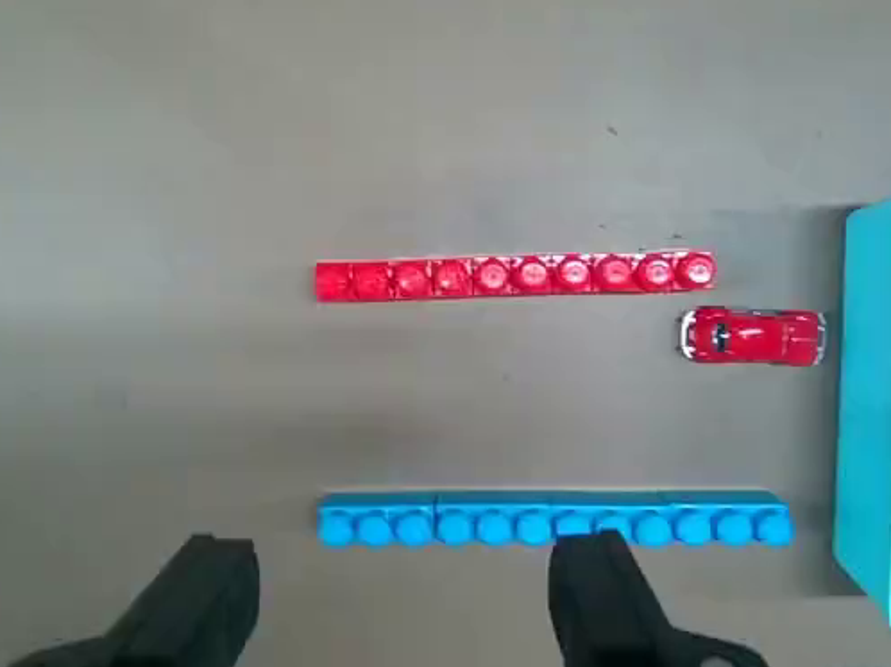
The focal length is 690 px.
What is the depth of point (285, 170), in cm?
57.5
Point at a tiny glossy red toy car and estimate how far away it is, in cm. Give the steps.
Location: (718, 333)
Edge pixels: (680, 333), (825, 338)
Span in pixels = sqrt((825 - 680)^2 + (338 - 333)^2) = 145 px
True span ≈ 11.0 cm
Distance = focal length * true span / span in pixels = 690 * 11.0 / 145 = 52.3 cm
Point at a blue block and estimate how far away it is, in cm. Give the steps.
Location: (653, 519)
Edge pixels: (319, 518), (789, 518)
Span in pixels = 789 - 319 = 470 px
True span ≈ 37.5 cm
Distance = focal length * true span / span in pixels = 690 * 37.5 / 470 = 55.1 cm
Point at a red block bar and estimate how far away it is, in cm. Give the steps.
Location: (662, 270)
Edge pixels: (315, 281), (714, 269)
Span in pixels = sqrt((714 - 315)^2 + (281 - 269)^2) = 399 px
True span ≈ 30.4 cm
Distance = focal length * true span / span in pixels = 690 * 30.4 / 399 = 52.6 cm
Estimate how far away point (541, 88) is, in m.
0.560
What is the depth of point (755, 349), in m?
0.549
